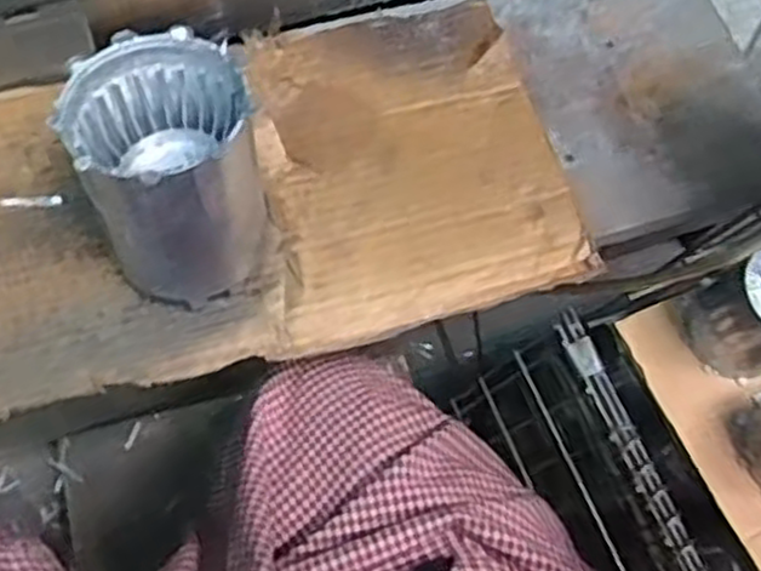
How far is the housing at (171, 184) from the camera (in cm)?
47.5
